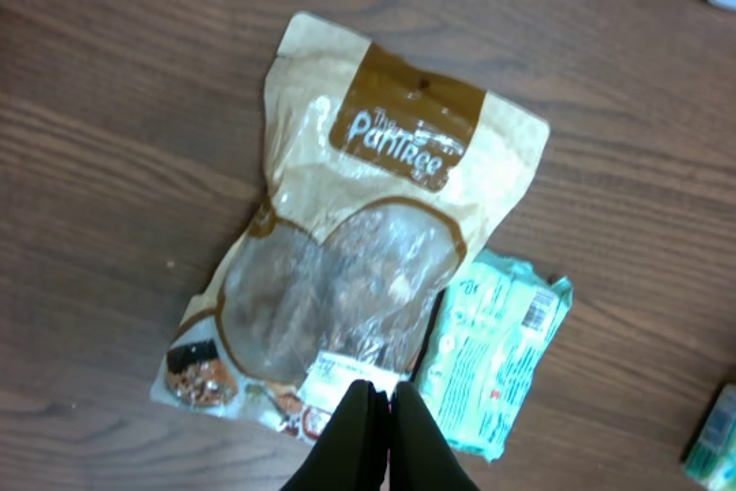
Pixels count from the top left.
Input: Approach-axis distance from fingertips to the Pantree pouch at 402,152, please. Answer in centimeters.
Output: 16.1
Input: How far does the hand need to go straight ahead to be even with the teal packet at 503,311 in centimeters?
Output: 15.2
Input: I'm trying to aim at the Pantree pouch at 402,152 — tell me the sideways and up/down shift. Answer in centimeters. Count right and up as positive.
Output: [1.1, 1.4]
Input: How should I move, left or right, to get my gripper in line with the teal packet at 503,311?
Output: right
